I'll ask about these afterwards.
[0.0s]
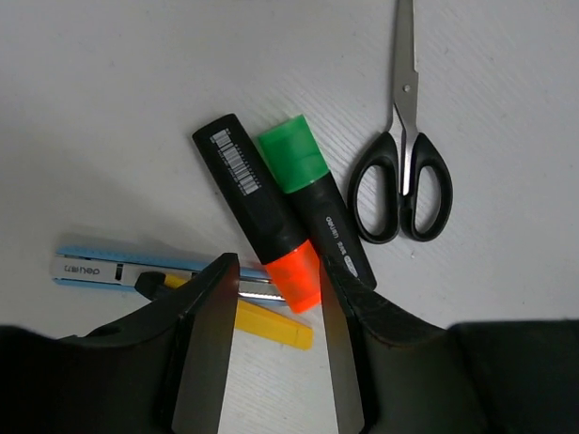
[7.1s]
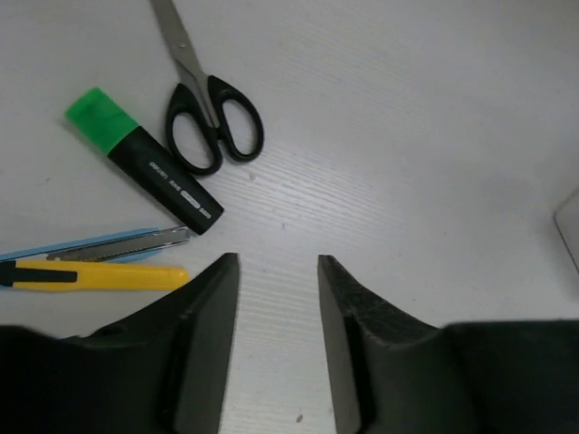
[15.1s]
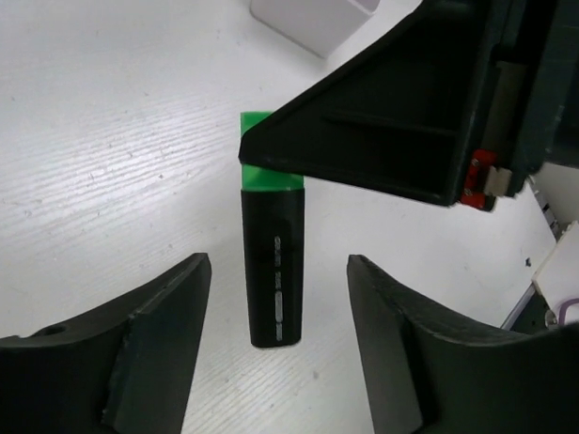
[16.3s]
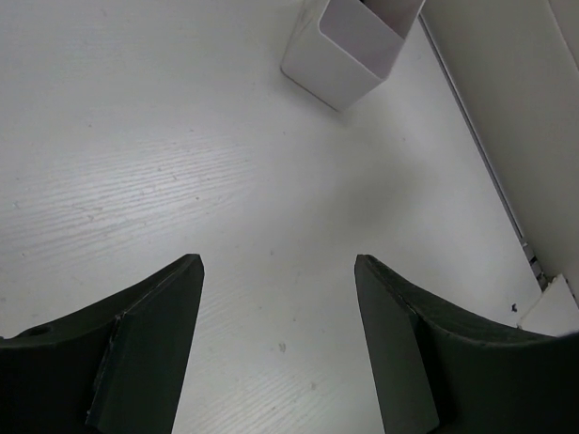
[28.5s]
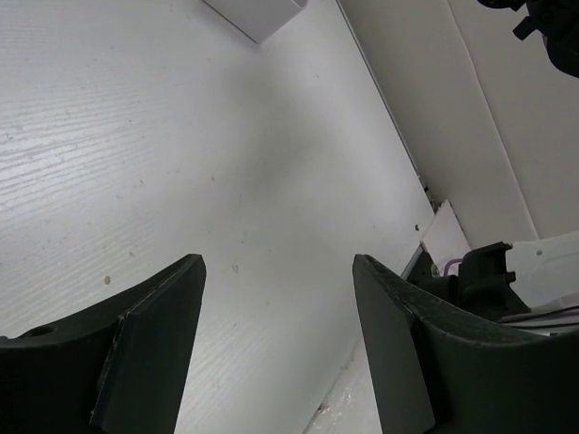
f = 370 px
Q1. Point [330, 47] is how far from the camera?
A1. 573 millimetres.

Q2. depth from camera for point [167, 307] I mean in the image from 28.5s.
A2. 107 millimetres.

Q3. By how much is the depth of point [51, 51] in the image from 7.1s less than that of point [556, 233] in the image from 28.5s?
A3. 449 millimetres.

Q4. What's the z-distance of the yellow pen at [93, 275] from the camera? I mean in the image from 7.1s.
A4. 204 millimetres.

